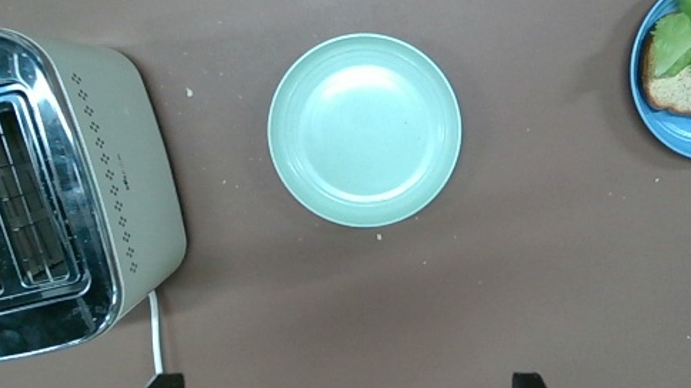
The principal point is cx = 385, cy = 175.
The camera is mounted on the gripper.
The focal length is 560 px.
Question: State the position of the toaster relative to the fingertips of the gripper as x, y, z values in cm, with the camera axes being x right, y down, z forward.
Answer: (-23.7, -10.3, 24.0)

